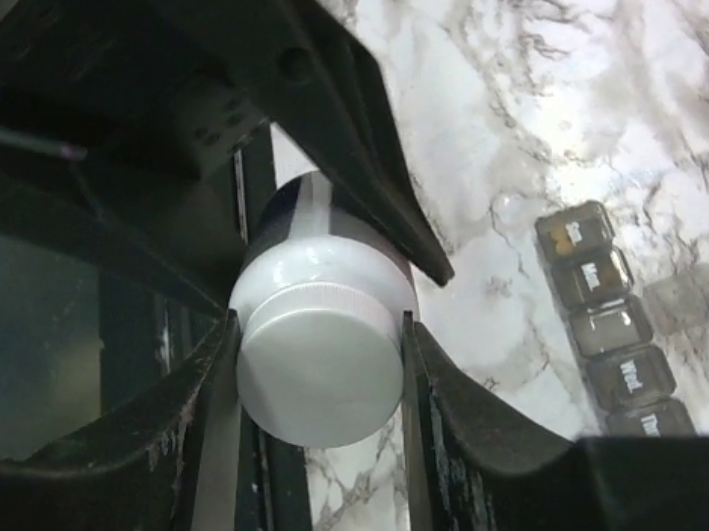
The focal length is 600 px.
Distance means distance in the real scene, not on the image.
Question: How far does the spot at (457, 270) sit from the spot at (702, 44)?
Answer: 0.205 m

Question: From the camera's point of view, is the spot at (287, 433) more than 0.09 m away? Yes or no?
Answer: Yes

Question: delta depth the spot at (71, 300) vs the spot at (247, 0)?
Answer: 0.351 m

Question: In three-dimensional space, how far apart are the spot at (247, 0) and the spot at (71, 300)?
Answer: 0.415 m

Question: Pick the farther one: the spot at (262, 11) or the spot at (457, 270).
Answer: The spot at (457, 270)

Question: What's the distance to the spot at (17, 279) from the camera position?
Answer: 0.499 m

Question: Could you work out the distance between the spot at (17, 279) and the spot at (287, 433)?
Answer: 0.450 m

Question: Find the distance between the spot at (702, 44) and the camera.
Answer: 0.362 m

